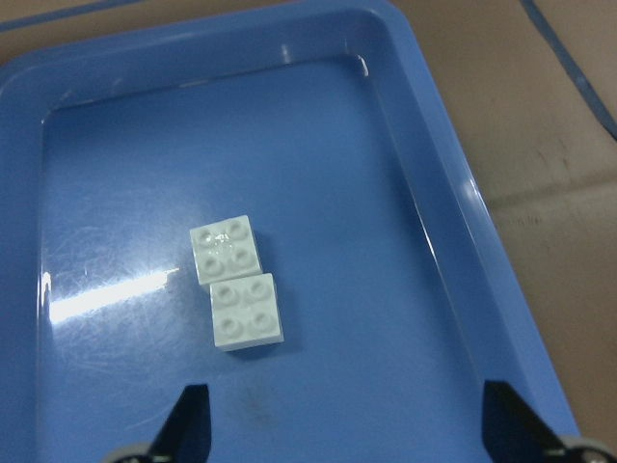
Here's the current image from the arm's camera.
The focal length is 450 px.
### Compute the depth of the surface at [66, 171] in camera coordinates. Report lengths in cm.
roughly 27.8 centimetres

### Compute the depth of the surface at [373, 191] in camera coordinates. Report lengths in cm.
roughly 26.6 centimetres

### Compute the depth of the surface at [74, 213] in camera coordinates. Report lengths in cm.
roughly 26.6 centimetres

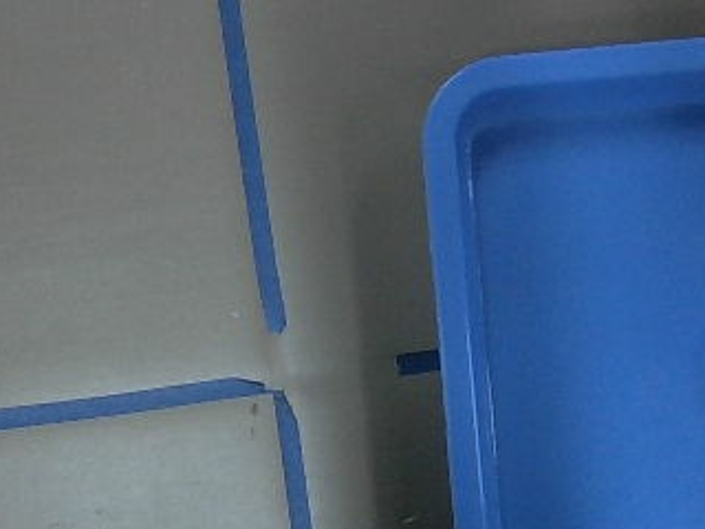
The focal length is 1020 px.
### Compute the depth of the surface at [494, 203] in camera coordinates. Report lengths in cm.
roughly 49.0 centimetres

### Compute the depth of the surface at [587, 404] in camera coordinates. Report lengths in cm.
roughly 48.9 centimetres

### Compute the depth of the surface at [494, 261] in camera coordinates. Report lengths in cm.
roughly 48.9 centimetres

